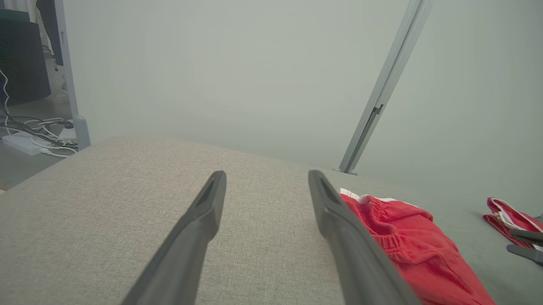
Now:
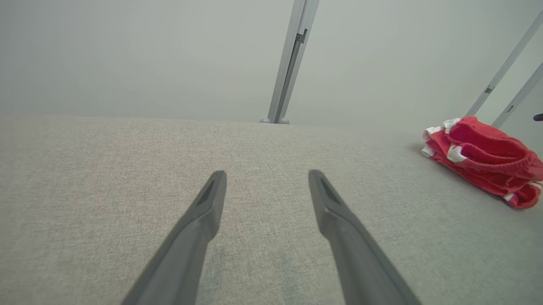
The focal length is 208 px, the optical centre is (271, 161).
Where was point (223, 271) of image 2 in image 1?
[319, 242]
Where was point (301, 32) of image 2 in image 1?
[378, 106]
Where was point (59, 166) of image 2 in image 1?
[236, 175]
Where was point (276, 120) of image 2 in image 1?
[346, 171]
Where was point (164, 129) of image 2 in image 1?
[278, 165]
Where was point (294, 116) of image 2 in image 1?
[363, 171]
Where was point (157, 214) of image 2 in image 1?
[285, 209]
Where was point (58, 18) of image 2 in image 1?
[219, 88]
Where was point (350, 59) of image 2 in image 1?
[420, 130]
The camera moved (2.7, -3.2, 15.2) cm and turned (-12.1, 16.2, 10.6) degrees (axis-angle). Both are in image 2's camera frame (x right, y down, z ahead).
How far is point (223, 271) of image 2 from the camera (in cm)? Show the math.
In image 1: (319, 242)
Lens distortion: small
Corrected for the turn = (319, 242) rotated by (12.1, -16.2, -10.6) degrees = (268, 189)
Parallax in y = 189 − 271 = -82 px
Pixels from centre = 189 − 161 = 28 px
Depth = (focal length × move down − pixels from centre × move ahead) / parallax = (208 × (-3.2) − 28 × 15.2) / (-82) = (-665.6 − 425.6) / (-82) = -1091.2 / (-82) = 13.3 cm
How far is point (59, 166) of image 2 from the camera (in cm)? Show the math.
In image 1: (236, 175)
Lens distortion: too large to triangulate
Depth ≈ 17.3 cm
